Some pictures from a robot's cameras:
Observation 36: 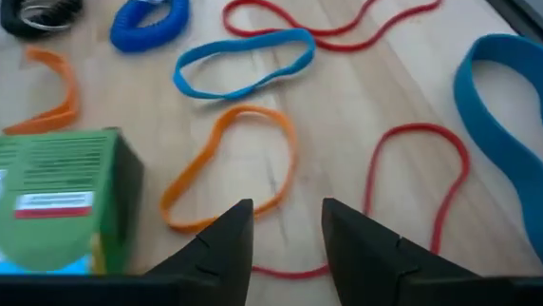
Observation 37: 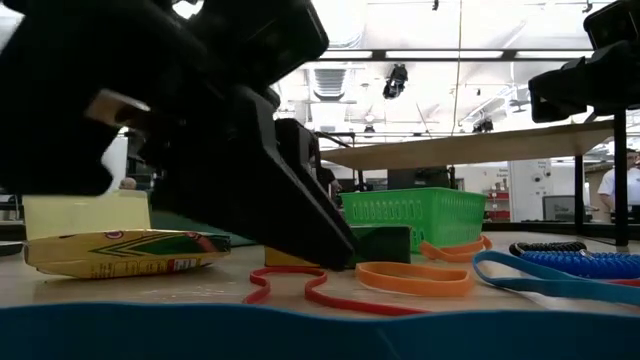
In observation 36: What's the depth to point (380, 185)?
Point (380, 185) sits 12.5 centimeters from the camera.
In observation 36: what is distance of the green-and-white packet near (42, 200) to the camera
From the lens, the green-and-white packet near (42, 200) is about 9.4 centimeters away.
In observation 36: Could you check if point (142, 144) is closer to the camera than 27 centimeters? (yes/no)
yes
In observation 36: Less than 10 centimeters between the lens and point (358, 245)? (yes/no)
yes
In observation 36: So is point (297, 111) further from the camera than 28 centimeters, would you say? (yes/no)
no
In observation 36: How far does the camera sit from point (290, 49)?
Point (290, 49) appears at a camera distance of 16.5 centimeters.
